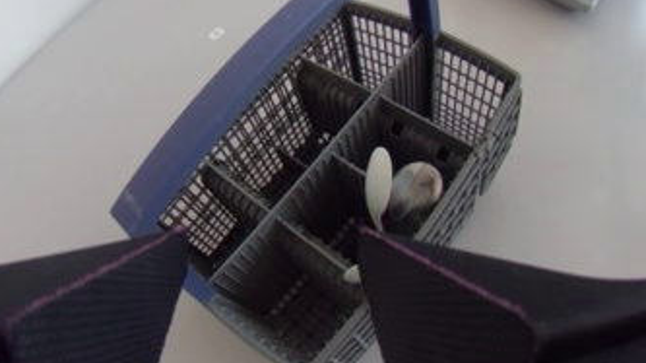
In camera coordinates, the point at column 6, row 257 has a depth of 39.9cm.
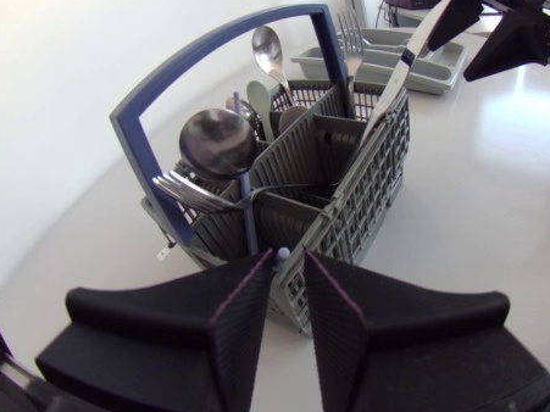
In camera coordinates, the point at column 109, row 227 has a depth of 41.6cm.
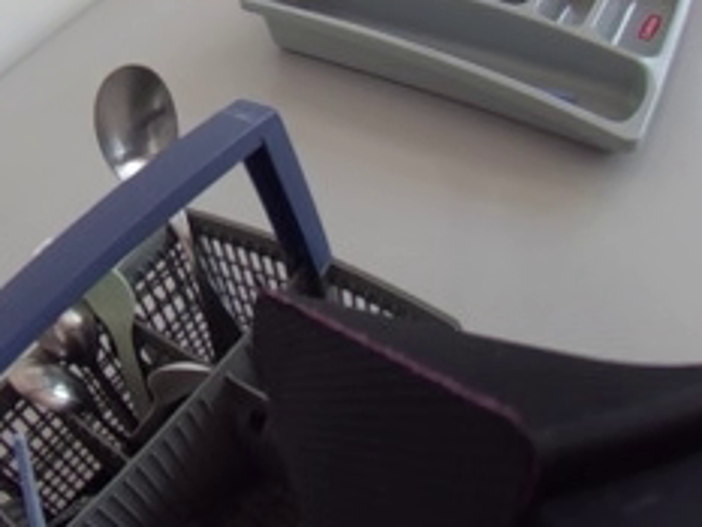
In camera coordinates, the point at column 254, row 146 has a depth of 21.0cm.
